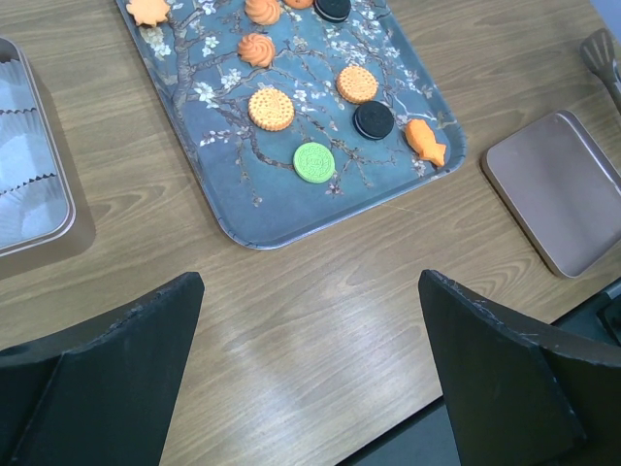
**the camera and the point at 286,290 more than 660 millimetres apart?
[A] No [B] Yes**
[A] No

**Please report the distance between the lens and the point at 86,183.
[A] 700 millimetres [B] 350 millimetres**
[B] 350 millimetres

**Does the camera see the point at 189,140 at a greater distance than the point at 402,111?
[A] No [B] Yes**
[A] No

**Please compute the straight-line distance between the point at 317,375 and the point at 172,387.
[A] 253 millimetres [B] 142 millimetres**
[A] 253 millimetres

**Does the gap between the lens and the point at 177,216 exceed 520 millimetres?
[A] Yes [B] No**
[B] No

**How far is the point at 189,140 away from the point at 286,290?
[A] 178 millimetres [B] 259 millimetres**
[A] 178 millimetres

